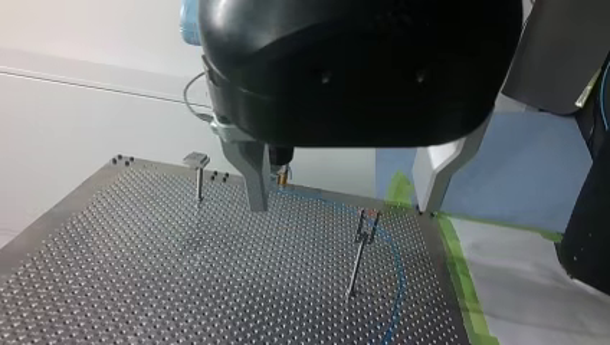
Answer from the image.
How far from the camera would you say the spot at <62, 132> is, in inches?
62.6 inches.

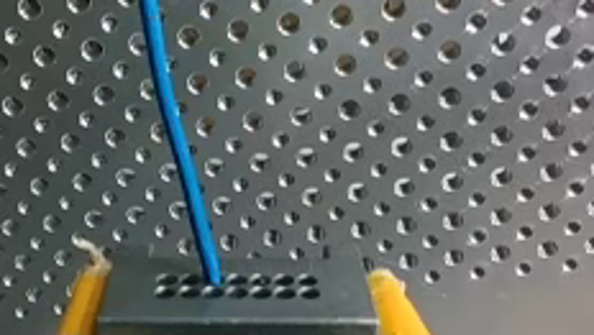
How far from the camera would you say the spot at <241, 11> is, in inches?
11.7 inches.

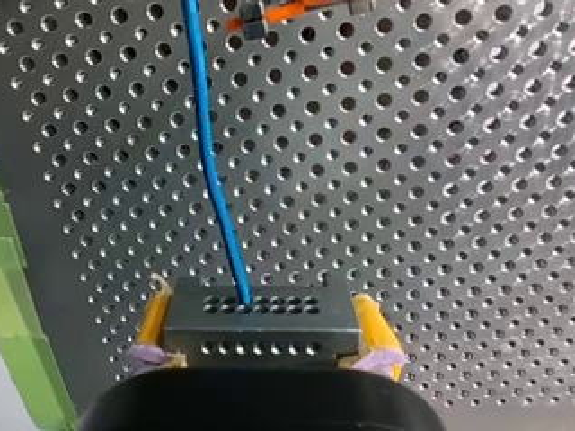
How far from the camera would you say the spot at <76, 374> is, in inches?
16.9 inches.

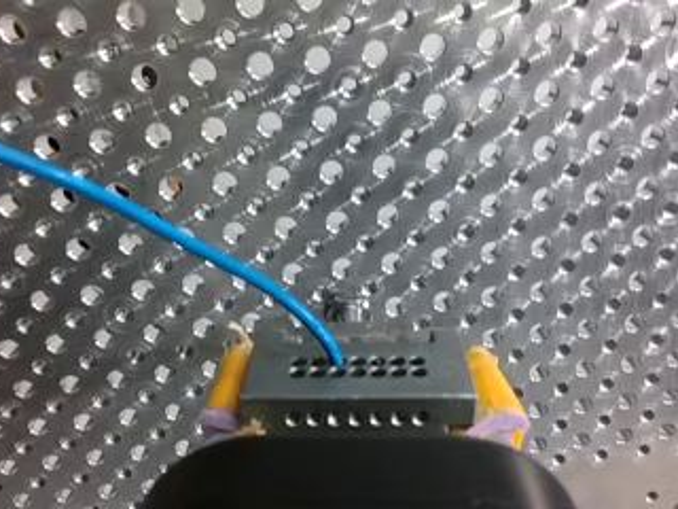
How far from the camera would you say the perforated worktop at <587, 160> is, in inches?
9.2 inches.

